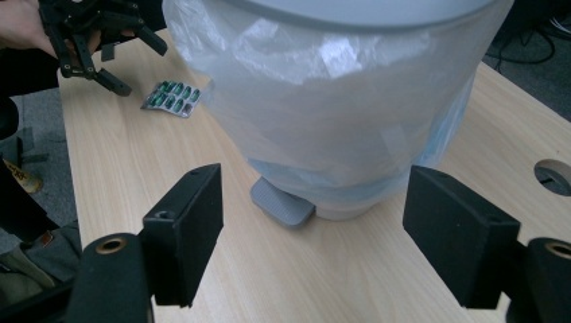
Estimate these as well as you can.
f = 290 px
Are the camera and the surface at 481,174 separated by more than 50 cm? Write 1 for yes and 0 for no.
0

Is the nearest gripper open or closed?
It's open.

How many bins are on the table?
Just one.

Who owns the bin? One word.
Unknown

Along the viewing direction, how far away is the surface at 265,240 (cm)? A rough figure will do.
approximately 32 cm

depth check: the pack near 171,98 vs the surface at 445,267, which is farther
the pack near 171,98

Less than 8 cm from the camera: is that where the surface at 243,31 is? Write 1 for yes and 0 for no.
0

